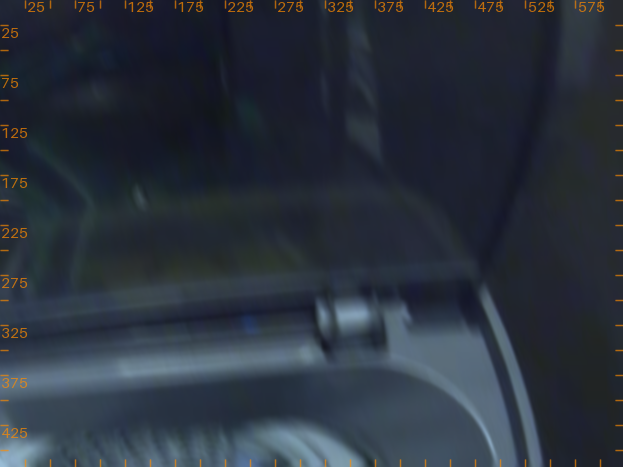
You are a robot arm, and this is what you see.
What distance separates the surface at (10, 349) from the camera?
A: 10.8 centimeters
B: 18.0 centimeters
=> B
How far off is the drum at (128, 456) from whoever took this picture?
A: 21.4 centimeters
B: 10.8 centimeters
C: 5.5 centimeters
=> A
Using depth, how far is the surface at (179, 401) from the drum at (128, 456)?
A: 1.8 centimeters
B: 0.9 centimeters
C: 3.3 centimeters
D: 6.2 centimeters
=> D
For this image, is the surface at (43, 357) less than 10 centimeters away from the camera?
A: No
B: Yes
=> A
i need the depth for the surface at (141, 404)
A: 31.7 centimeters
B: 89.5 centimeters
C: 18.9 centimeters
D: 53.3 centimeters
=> C
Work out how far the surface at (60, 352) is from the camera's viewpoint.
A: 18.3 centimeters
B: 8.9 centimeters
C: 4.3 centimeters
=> A
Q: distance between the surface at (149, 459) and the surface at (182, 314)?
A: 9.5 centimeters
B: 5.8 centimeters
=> A
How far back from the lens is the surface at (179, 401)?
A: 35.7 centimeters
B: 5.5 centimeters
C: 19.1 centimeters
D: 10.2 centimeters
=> C
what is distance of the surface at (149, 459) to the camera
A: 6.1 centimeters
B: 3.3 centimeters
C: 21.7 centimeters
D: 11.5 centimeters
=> C
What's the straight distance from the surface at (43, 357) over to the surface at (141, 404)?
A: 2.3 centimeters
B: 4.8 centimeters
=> B
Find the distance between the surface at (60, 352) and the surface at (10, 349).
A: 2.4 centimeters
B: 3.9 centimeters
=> A
